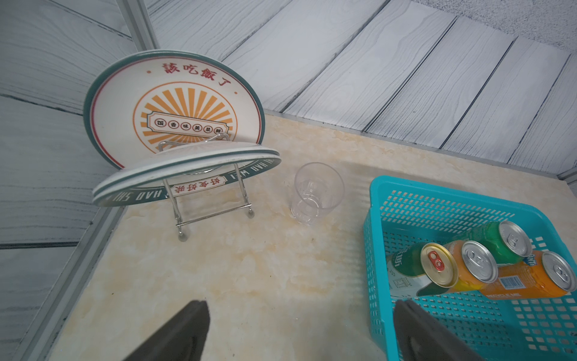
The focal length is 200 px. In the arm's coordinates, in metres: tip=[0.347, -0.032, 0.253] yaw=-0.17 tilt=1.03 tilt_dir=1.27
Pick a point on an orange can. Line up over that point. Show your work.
Orange can: at (523, 280)
Going straight down, the gripper lands at: (261, 316)
Error right in the picture ≈ 0.387 m
Error up in the picture ≈ 0.042 m
Picture right, in the arm's axes = (cos(yaw), sin(yaw)) = (cos(-0.17), sin(-0.17)) = (0.986, -0.169)
Picture up, in the arm's axes = (-sin(yaw), cos(yaw)) = (0.169, 0.986)
Move = error right · picture right + error up · picture up = 0.387 · (0.986, -0.169) + 0.042 · (0.169, 0.986) = (0.389, -0.024) m
New position = tip + move = (0.347, -0.032) + (0.389, -0.024) = (0.736, -0.056) m
Length of the move = √(0.389² + (-0.024)²) = 0.390 m
Lined up before moving (within 0.02 m)? 0.390 ≥ 0.02, so no
